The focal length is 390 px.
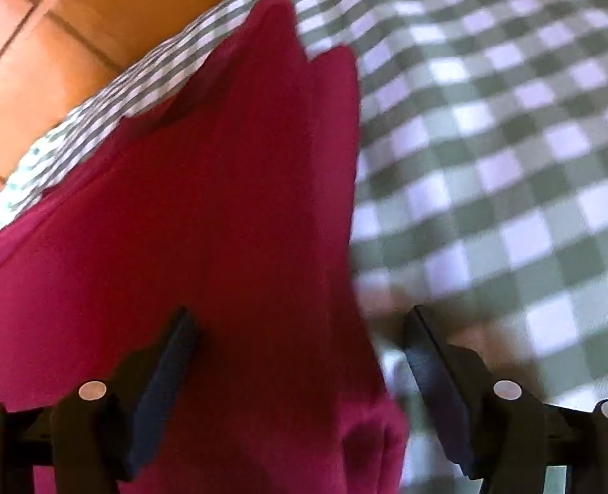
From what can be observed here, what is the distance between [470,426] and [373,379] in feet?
0.15

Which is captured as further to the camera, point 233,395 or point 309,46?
point 309,46

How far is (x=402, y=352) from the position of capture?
119 mm

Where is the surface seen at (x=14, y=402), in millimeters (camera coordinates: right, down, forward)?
(-200, 113, 202)

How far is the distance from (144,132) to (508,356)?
0.779 ft

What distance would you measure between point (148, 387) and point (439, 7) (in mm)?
213

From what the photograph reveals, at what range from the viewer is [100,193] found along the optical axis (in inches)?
9.10

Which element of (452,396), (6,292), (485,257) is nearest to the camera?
(452,396)

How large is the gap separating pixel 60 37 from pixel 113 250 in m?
0.40

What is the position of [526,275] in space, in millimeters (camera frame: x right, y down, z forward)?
(67, 10, 105)

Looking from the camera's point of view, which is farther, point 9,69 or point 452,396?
point 9,69

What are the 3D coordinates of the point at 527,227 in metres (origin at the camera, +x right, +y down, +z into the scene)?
(0.072, -0.005, 0.111)

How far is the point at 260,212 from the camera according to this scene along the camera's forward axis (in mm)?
145

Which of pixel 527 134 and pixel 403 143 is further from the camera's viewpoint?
pixel 403 143

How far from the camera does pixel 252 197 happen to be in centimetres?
15.0

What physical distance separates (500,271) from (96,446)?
11.6cm

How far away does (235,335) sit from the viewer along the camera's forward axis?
5.03 inches

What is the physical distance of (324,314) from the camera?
11.8cm

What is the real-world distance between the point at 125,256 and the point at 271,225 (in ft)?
0.32

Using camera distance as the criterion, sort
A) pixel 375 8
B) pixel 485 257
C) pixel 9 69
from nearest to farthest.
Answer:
1. pixel 485 257
2. pixel 375 8
3. pixel 9 69

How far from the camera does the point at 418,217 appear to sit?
0.441ft

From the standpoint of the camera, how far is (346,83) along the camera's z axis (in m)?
0.17

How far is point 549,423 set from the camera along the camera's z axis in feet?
0.23
